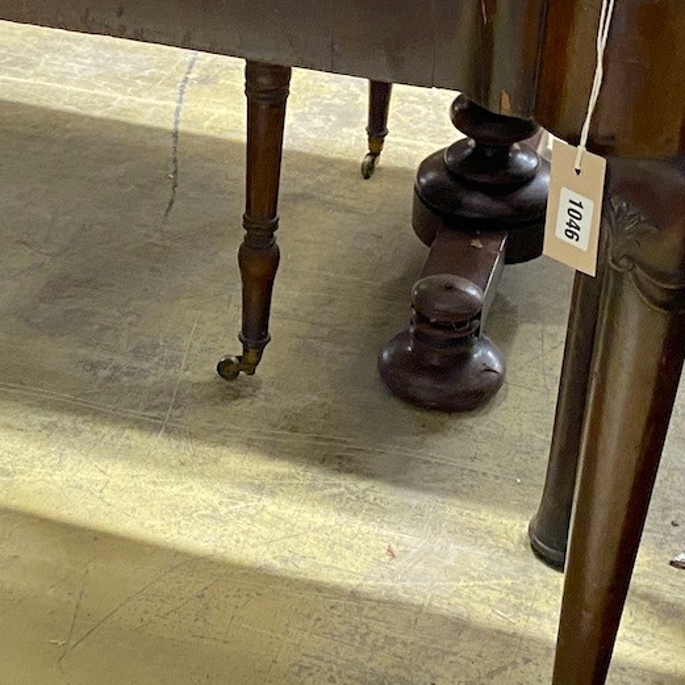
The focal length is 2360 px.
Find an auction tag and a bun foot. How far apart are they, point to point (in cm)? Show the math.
Auction tag: at (573, 207), depth ≈ 129.2 cm
Bun foot: at (445, 350), depth ≈ 200.7 cm
Offset across the image ≈ 10.3 cm
Depth offset = 200.7 − 129.2 = 71.5 cm
Total distance = √(offset across the image² + depth offset²) = √(10.3² + 71.5²) = 72.2 cm
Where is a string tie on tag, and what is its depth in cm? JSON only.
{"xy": [600, 65], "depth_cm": 121.1}
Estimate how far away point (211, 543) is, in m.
1.848
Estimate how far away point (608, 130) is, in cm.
122.7
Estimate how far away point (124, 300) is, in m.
2.187
